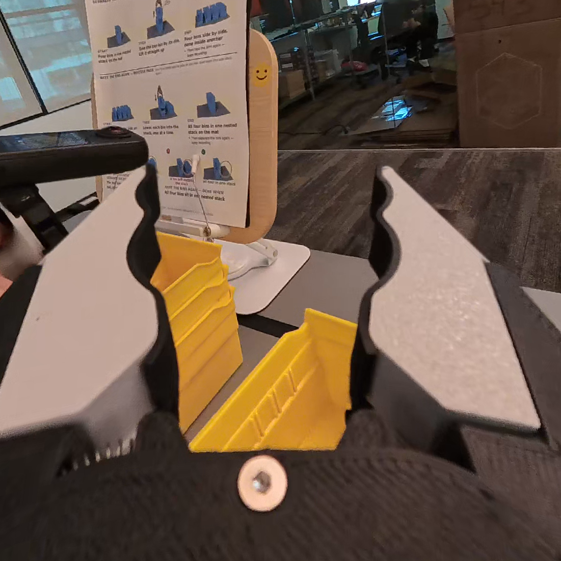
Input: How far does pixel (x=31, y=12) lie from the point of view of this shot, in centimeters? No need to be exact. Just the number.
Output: 261
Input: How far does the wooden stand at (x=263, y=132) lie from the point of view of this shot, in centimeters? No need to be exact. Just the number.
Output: 41
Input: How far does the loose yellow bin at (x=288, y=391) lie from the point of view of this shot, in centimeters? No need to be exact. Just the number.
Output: 37
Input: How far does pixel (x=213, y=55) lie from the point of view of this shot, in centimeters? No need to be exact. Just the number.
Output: 41
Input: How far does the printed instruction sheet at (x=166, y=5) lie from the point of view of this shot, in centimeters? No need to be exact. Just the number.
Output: 43
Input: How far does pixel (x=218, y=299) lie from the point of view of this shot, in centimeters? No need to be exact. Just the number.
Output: 42
